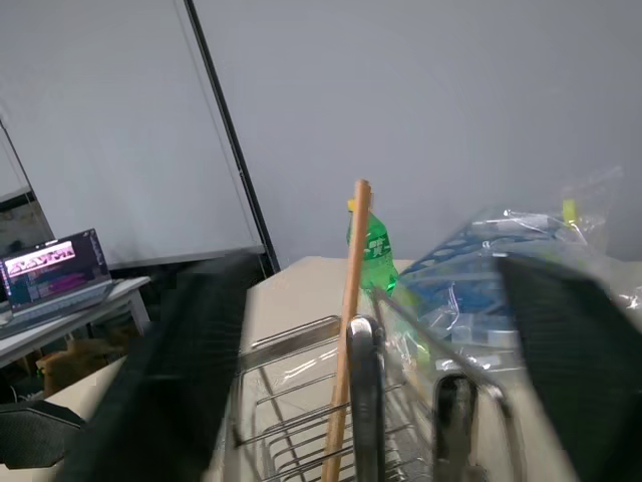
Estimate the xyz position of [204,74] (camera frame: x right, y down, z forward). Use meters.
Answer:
(-0.313, -0.464, 1.080)

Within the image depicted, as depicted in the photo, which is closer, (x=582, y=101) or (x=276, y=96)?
(x=582, y=101)

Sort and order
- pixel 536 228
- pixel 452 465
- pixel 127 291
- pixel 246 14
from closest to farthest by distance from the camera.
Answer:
pixel 452 465, pixel 536 228, pixel 246 14, pixel 127 291

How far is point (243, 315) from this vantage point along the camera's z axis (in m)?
0.089

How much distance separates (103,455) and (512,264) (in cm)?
8.8

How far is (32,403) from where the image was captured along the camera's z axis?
17.2 cm

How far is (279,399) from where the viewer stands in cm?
44.5

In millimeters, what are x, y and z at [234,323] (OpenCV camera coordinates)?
(-17, 17, 82)

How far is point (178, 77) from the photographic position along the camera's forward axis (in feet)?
3.745

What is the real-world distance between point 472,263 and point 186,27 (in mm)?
1018

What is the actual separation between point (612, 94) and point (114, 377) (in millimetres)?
725

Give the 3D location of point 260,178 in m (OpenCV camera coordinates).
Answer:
(-0.162, -0.183, 1.111)

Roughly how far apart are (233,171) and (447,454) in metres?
1.099

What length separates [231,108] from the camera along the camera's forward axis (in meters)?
1.078

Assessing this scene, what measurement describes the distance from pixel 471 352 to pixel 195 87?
105.4 cm

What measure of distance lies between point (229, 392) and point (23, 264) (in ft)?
4.499

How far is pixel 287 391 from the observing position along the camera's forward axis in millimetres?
424

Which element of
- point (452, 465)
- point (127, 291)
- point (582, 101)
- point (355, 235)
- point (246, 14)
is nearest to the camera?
point (452, 465)

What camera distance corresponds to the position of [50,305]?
1.184 meters

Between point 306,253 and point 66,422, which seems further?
point 306,253

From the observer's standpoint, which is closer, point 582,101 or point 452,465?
point 452,465

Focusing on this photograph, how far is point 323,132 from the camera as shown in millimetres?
924

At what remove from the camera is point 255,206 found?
115.5 centimetres
